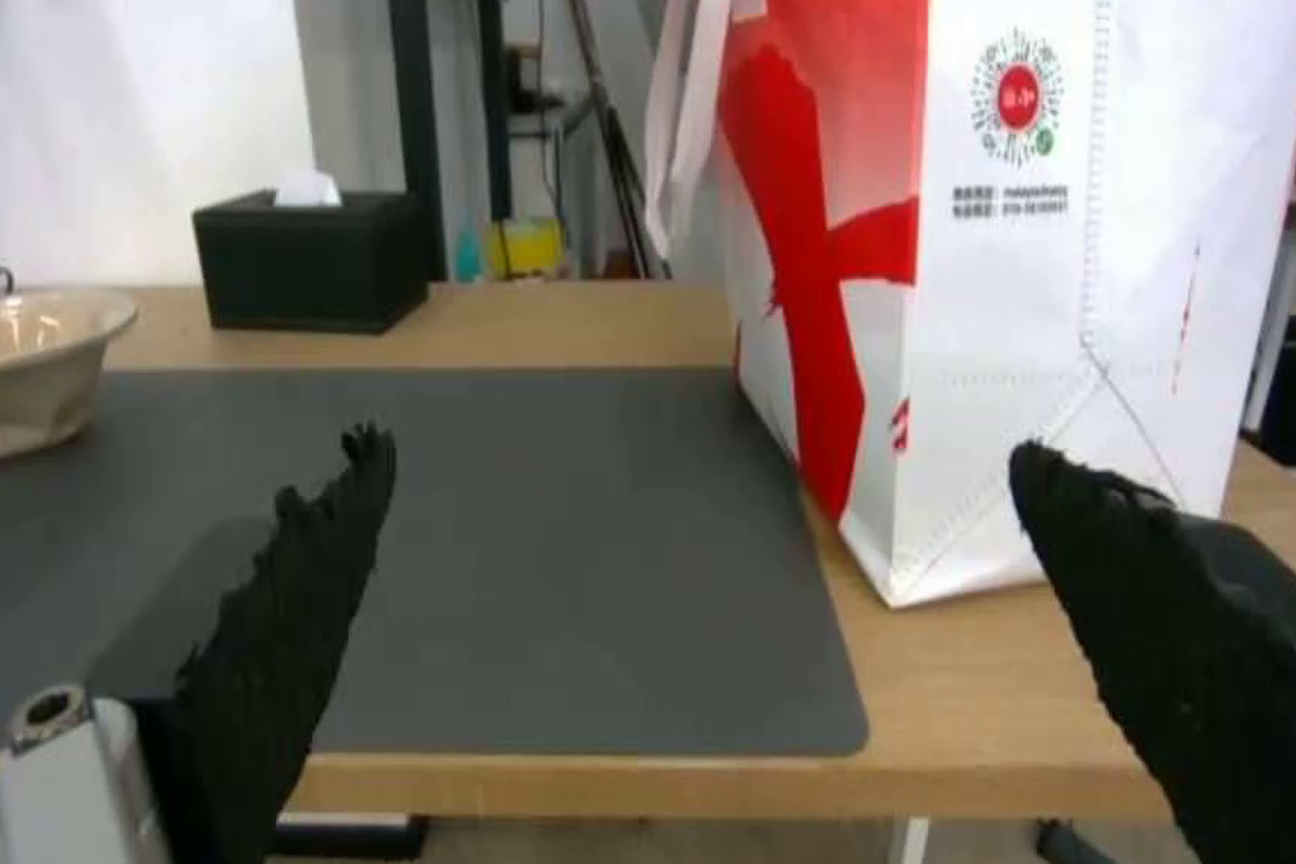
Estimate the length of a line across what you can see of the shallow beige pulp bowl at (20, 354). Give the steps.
True size ~ 12.0 cm
Edges: (13, 296), (33, 447)
Apparent size = sqrt((33 - 13)**2 + (447 - 296)**2) = 152 px
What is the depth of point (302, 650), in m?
0.094
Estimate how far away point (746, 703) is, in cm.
36.1
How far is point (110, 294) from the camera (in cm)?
58.4
